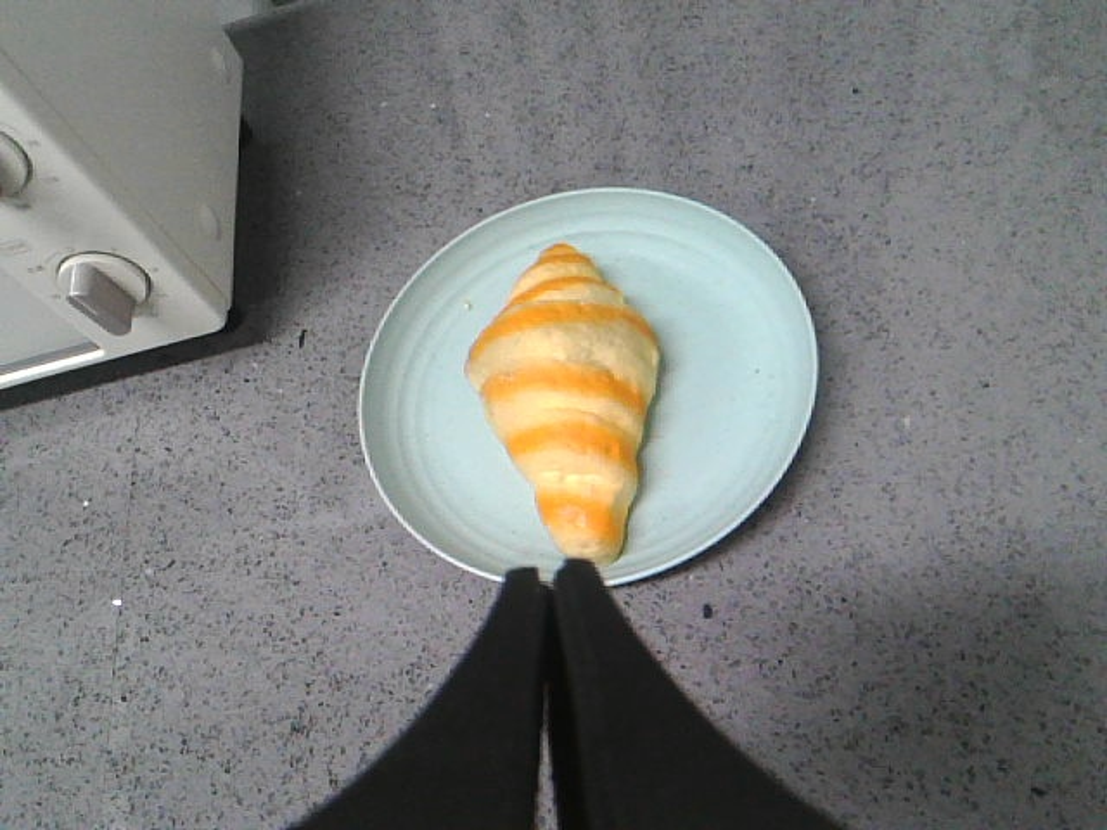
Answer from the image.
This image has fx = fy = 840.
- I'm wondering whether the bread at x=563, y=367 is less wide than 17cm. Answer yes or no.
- Yes
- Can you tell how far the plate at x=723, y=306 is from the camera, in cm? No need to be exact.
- Roughly 39cm
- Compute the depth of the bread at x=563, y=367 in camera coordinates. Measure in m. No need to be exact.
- Roughly 0.34m
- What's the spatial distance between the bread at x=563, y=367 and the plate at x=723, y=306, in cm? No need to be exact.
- Roughly 9cm
